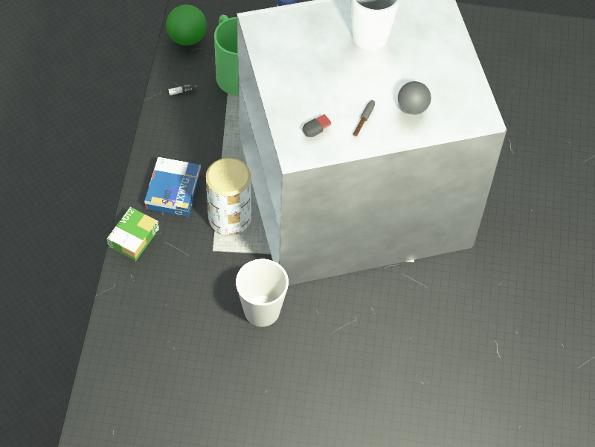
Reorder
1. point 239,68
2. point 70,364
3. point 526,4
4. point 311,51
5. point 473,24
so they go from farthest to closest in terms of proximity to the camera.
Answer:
point 526,4
point 70,364
point 473,24
point 239,68
point 311,51

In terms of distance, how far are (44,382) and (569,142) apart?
3.795ft

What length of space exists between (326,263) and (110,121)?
114.8cm

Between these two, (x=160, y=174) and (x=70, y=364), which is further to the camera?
(x=70, y=364)

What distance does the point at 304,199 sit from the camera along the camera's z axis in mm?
1747

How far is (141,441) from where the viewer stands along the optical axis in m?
1.82

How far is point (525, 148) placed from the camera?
2.09 m

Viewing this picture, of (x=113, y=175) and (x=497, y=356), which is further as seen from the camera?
(x=113, y=175)

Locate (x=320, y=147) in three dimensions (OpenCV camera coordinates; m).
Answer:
(0.031, -0.100, 1.705)

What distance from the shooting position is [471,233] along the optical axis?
1.95 meters

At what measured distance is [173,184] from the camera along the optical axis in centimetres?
200.5

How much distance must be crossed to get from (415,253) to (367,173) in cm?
27.0

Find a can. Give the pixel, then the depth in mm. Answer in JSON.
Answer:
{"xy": [229, 196], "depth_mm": 1888}

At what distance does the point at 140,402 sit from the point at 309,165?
0.43m

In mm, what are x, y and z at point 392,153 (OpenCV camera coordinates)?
(124, -91, 1704)

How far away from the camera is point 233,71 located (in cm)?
207.3

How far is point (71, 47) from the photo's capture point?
3.03m

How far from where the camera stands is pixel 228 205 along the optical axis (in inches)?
75.23

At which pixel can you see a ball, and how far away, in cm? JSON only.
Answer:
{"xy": [186, 24], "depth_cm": 212.5}
